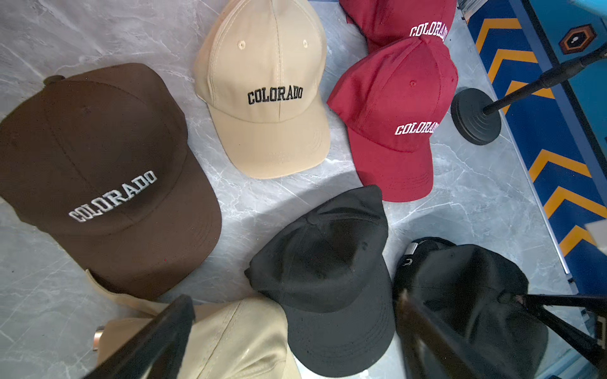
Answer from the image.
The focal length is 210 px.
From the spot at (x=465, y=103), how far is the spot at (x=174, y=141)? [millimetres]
about 532 millimeters
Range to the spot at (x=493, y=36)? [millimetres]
about 535 millimeters
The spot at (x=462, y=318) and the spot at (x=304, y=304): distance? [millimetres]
about 196 millimeters
